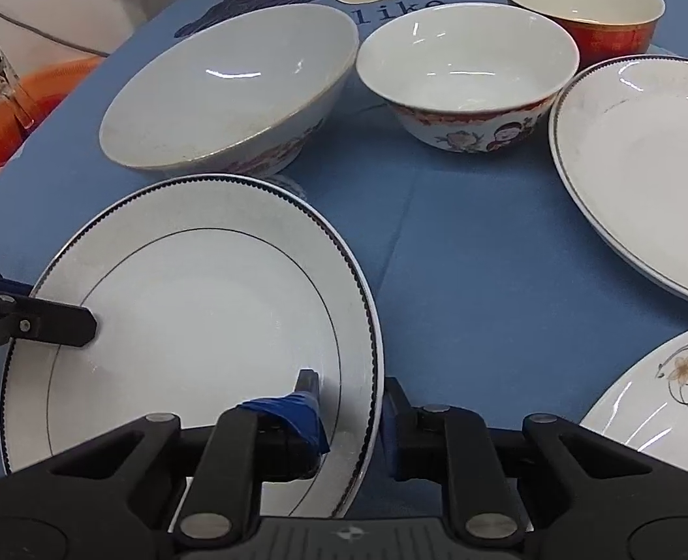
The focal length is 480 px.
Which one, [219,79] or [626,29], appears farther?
[219,79]

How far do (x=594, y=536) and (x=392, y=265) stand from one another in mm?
170

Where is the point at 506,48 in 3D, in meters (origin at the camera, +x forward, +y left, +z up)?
(0.244, -0.092, 0.131)

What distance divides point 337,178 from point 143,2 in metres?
0.61

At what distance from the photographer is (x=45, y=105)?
725 mm

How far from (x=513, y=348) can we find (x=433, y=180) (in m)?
0.10

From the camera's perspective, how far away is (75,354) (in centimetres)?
17.6

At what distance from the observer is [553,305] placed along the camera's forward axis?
7.29 inches

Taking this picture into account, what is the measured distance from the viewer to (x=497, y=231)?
21.3 centimetres

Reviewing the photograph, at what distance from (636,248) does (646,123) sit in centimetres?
8.9

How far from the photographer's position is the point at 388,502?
0.15 metres

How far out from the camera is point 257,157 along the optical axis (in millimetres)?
211

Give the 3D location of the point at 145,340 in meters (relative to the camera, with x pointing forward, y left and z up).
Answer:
(0.178, 0.077, -0.024)

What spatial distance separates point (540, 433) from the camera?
82 millimetres

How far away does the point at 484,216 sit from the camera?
0.22 m

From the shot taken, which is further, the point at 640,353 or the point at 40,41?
the point at 40,41

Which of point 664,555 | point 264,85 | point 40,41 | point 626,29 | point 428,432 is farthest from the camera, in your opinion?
point 40,41

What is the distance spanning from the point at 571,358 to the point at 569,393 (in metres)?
0.01

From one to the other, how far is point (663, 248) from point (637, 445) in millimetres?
93

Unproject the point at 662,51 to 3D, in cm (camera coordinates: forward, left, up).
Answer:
(26.8, -23.0, 16.3)

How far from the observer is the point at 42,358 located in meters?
0.17

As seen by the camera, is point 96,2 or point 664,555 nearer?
point 664,555

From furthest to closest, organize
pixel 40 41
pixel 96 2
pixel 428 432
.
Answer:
1. pixel 40 41
2. pixel 96 2
3. pixel 428 432
